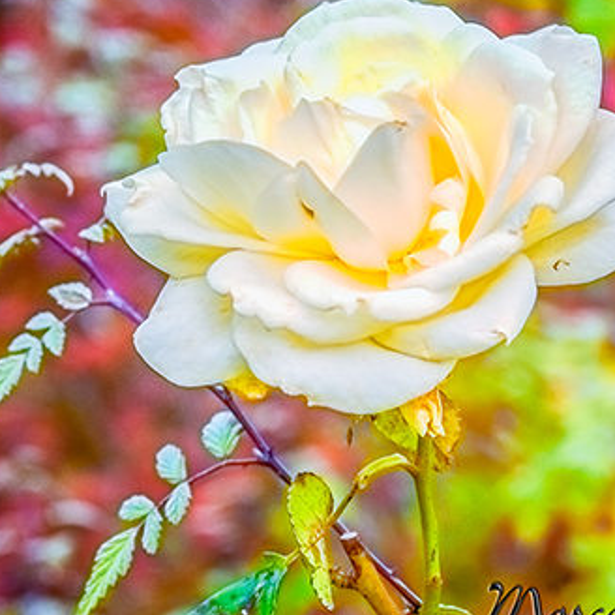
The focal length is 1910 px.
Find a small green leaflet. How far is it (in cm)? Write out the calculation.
Pixel: (312, 529)
Edge pixels: (304, 473), (325, 608)
Span in pixels = √((325 − 304)² + (608 − 473)²) = 137 px
Physical span ≈ 2.5 cm
Depth = focal length × physical span ÷ span in pixels = 1910 × 2.5 ÷ 137 = 34.9 cm
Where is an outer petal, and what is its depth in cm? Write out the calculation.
Pixel: (336, 370)
Edge pixels: (237, 347), (432, 389)
Span in pixels = √((432 − 237)² + (389 − 347)²) = 199 px
Physical span ≈ 3.4 cm
Depth = focal length × physical span ÷ span in pixels = 1910 × 3.4 ÷ 199 = 32.6 cm
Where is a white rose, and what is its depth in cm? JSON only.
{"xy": [377, 199], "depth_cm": 34.0}
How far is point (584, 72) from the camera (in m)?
0.349
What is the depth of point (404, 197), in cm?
34.2
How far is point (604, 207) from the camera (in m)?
0.344
